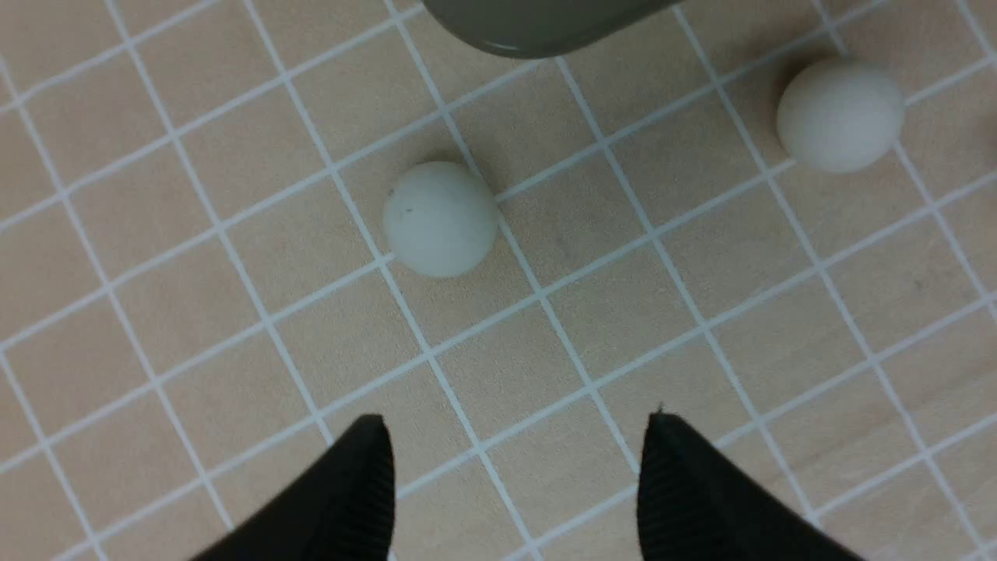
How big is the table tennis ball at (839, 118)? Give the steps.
True span ≈ 3.8 cm
Opposite edges: (822, 170), (858, 61)
Span in pixels = sqrt((858 - 822)^2 + (170 - 61)^2) = 115 px
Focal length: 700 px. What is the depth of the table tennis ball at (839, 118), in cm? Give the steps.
Distance from the camera = focal length * true span / span in pixels = 700 * 3.8 / 115 = 23.1 cm
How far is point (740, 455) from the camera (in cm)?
26.4
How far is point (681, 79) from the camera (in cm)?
27.3
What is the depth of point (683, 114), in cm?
27.2
